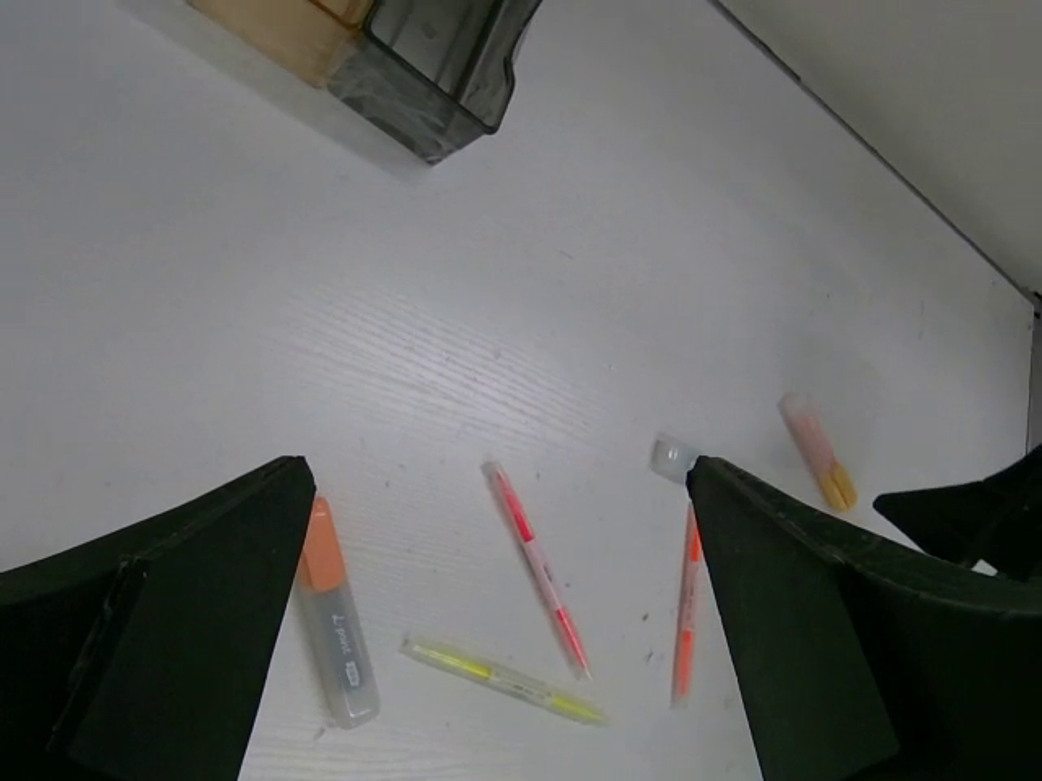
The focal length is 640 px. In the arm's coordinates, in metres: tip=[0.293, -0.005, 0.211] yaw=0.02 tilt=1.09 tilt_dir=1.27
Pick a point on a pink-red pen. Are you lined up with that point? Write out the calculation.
Pink-red pen: pixel (497, 479)
Where the gripper would land if lowered straight down: (304, 472)
Error right in the image ≈ 0.113 m
Error up in the image ≈ -0.004 m
Image right, in the arm's axes = (cos(yaw), sin(yaw)) = (cos(0.02), sin(0.02)) = (1.000, 0.020)
Image up, in the arm's axes = (-sin(yaw), cos(yaw)) = (-0.020, 1.000)
Move = error right × image right + error up × image up = 0.113 × (1.000, 0.020) + (-0.004) × (-0.020, 1.000) = (0.113, -0.002) m
New position = tip + move = (0.293, -0.005) + (0.113, -0.002) = (0.406, -0.007) m
Distance to move = √(0.113² + (-0.002)²) = 0.113 m
Lined up (within 0.02 m)? 0.113 ≥ 0.02, so no
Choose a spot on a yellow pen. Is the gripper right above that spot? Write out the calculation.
Yellow pen: pixel (446, 658)
Where the gripper would land if lowered straight down: (304, 472)
Error right in the image ≈ 0.082 m
Error up in the image ≈ -0.106 m
Image right, in the arm's axes = (cos(yaw), sin(yaw)) = (cos(0.02), sin(0.02)) = (1.000, 0.020)
Image up, in the arm's axes = (-sin(yaw), cos(yaw)) = (-0.020, 1.000)
Move = error right × image right + error up × image up = 0.082 × (1.000, 0.020) + (-0.106) × (-0.020, 1.000) = (0.084, -0.104) m
New position = tip + move = (0.293, -0.005) + (0.084, -0.104) = (0.377, -0.109) m
Distance to move = √(0.084² + (-0.104)²) = 0.134 m
Lined up (within 0.02 m)? 0.134 ≥ 0.02, so no
